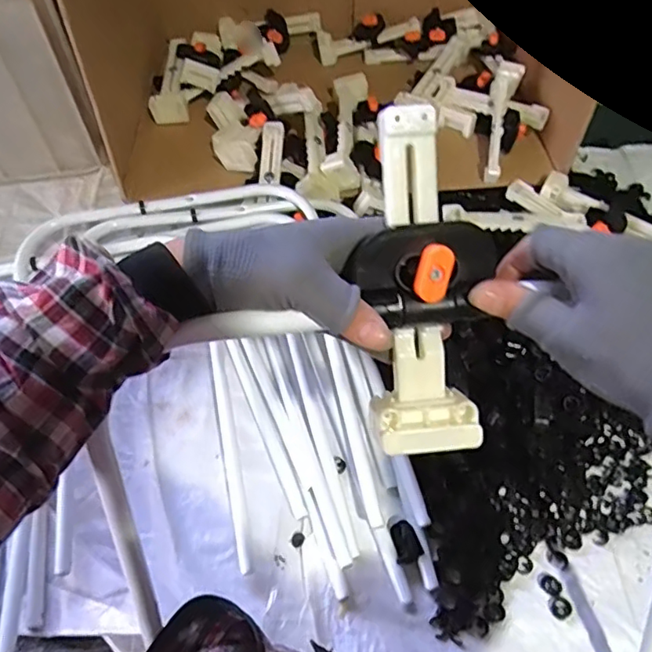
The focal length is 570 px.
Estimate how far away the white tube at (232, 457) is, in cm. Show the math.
Edge pixels: (215, 341), (247, 574)
Real size ≈ 26.8 cm
Size in pixels = √((247 - 215)² + (574 - 341)²) = 235 px
Depth = focal length · real size / size in pixels = 570 · 26.8 / 235 = 65.0 cm
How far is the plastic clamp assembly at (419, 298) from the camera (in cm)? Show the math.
Edge pixels: (430, 104), (404, 455)
Real size ≈ 20.0 cm
Size in pixels = √((430 - 404)² + (455 - 104)²) = 352 px
Depth = focal length · real size / size in pixels = 570 · 20.0 / 352 = 32.4 cm
